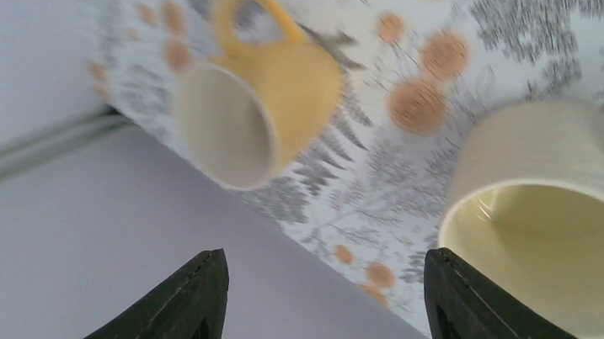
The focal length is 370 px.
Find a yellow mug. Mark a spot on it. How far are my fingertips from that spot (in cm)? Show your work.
Where the fingertips would meet: pixel (324, 267), depth ≈ 9.5 cm
Yellow mug: pixel (257, 97), depth ≈ 18.6 cm
Ahead = object depth - fingertip depth = 18.6 - 9.5 = 9.1 cm
Right of the fingertips ≈ -3.2 cm
Down from the fingertips ≈ -5.4 cm
Distance = √(ahead² + right² + down²) = √(9.1² + (-3.2)² + (-5.4)²) = 11.1 cm
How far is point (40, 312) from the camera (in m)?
0.321
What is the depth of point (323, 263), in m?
0.407
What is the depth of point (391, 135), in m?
0.274
